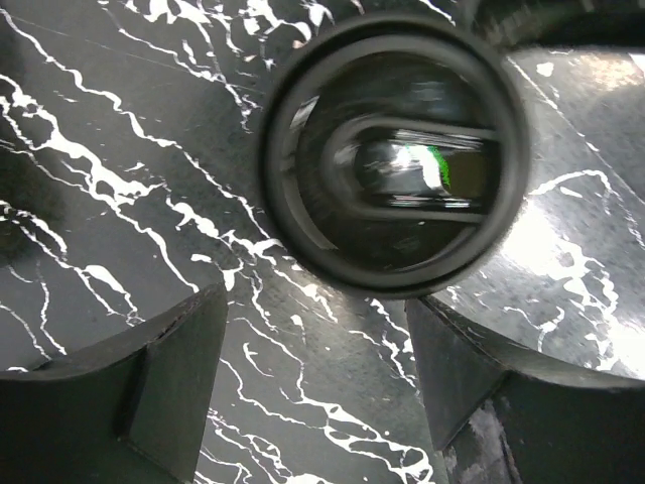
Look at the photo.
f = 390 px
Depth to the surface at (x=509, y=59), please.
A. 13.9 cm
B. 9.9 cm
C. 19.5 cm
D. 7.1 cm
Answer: C
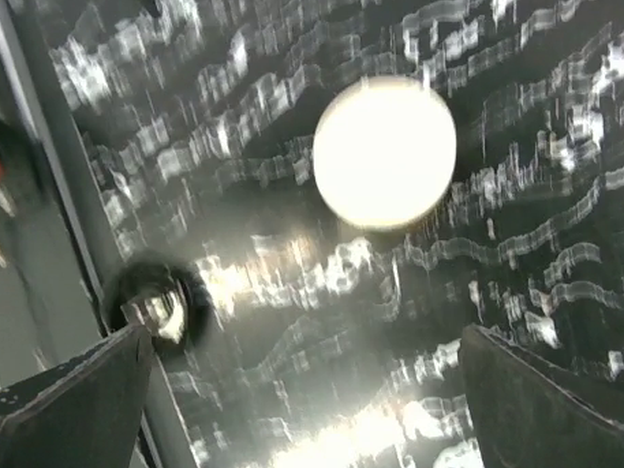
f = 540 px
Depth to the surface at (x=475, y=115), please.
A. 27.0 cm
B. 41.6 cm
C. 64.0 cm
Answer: B
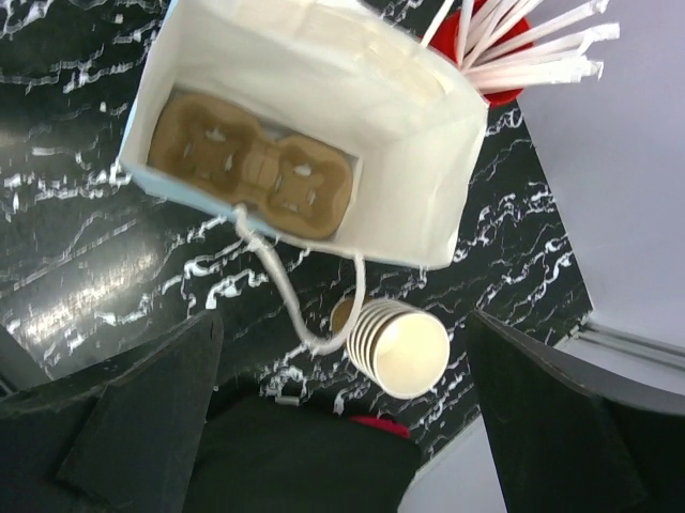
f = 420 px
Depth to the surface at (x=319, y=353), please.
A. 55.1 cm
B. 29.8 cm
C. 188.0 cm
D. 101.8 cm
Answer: A
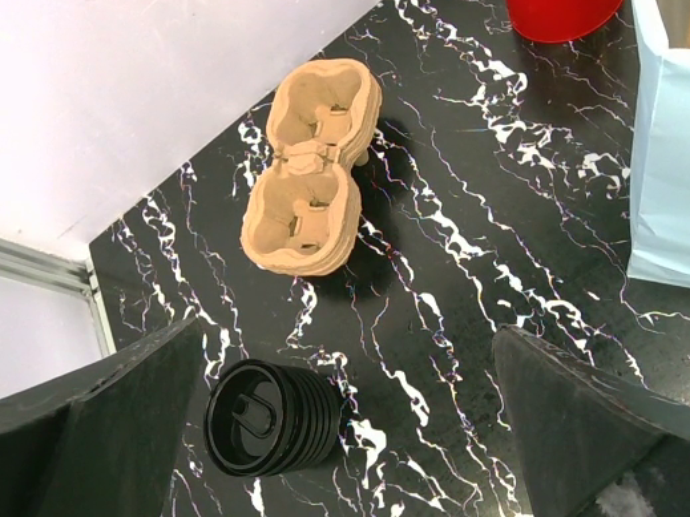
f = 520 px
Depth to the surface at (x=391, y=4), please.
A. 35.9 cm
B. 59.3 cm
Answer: B
